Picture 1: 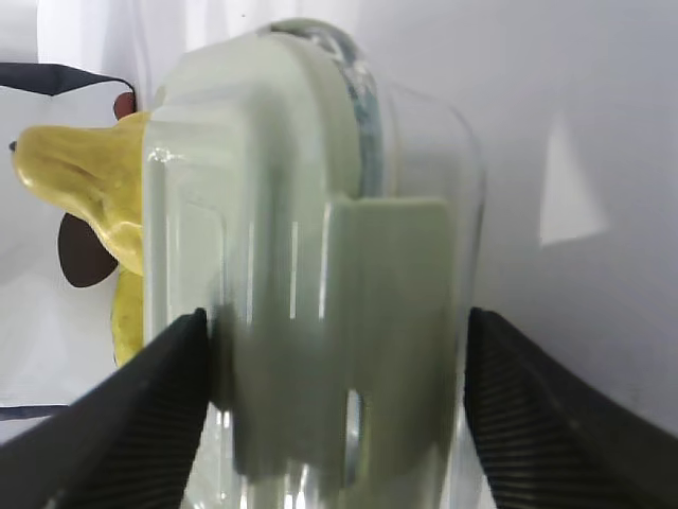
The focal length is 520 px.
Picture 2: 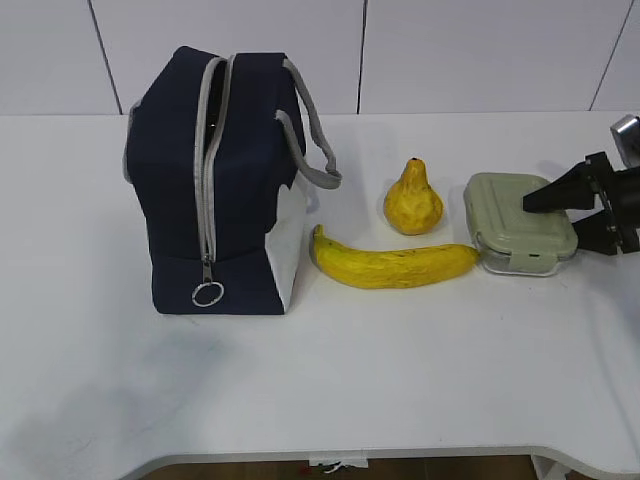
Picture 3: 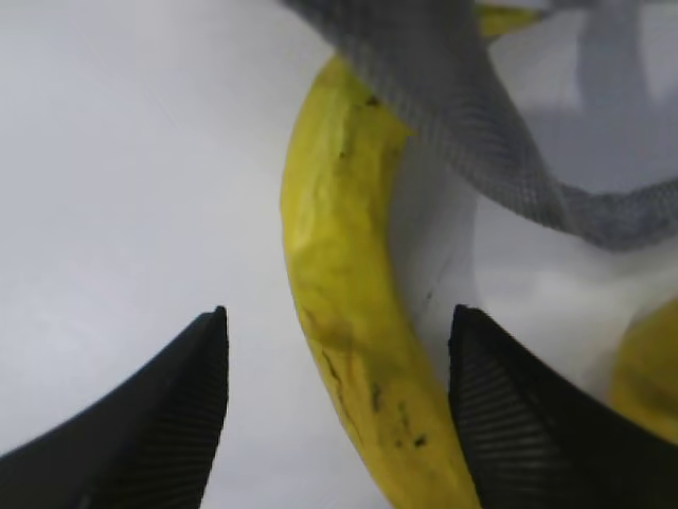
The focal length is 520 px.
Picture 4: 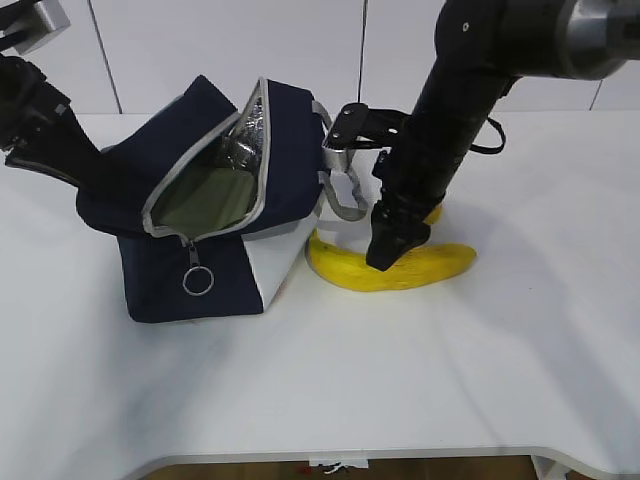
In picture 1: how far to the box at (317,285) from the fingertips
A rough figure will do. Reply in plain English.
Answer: Around 39 mm, I'd say.
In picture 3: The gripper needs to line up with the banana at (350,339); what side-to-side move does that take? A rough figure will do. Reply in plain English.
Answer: Around 4 mm right.
